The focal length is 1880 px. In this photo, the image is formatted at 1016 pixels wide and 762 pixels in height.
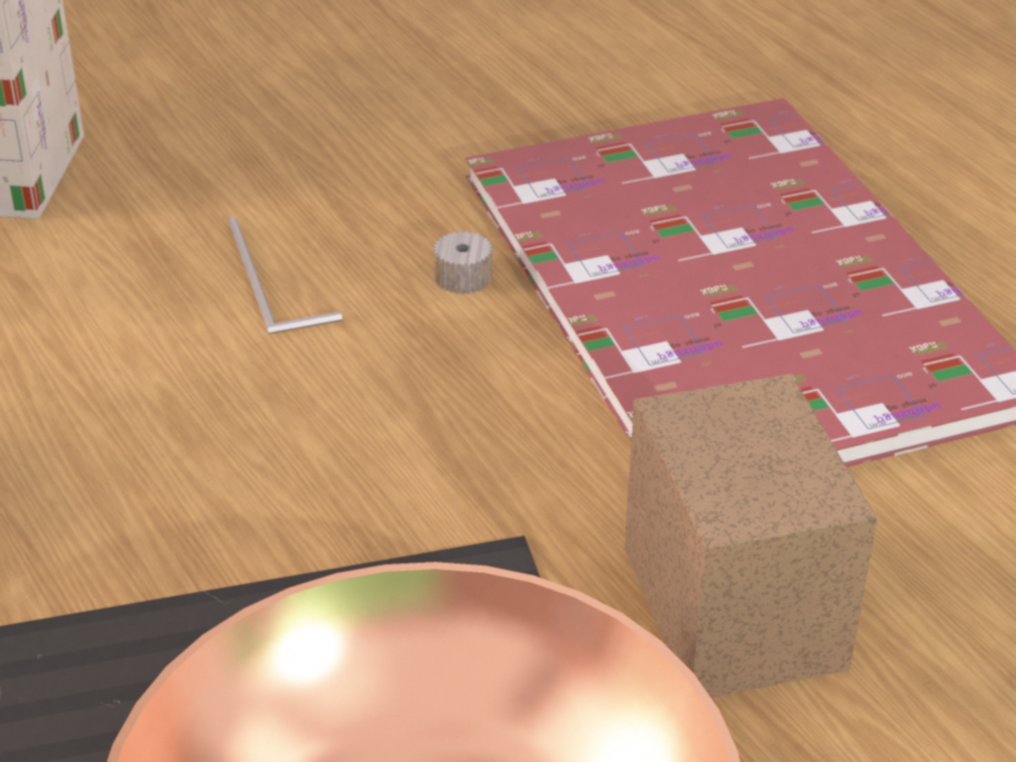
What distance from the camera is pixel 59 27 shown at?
841 mm

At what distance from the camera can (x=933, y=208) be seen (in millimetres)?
846

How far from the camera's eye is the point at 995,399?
72.5 cm

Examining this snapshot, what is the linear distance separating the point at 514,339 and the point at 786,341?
110mm

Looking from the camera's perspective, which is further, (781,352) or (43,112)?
(43,112)

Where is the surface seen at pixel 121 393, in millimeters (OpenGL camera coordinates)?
(-153, -5, -741)

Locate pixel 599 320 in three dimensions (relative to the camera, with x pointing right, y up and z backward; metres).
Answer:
(0.037, 0.025, -0.762)

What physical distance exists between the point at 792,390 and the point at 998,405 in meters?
0.129

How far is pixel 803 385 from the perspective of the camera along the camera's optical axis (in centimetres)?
73.0

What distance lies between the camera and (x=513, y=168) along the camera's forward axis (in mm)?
849

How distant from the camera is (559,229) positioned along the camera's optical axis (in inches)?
31.98

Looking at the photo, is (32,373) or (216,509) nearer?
(216,509)

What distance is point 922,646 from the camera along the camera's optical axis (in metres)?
0.639

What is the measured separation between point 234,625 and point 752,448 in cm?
17.5

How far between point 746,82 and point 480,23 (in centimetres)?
14.5

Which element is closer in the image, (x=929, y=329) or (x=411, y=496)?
(x=411, y=496)

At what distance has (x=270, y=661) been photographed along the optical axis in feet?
1.932

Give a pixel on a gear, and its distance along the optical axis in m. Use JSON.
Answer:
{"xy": [463, 262], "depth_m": 0.785}
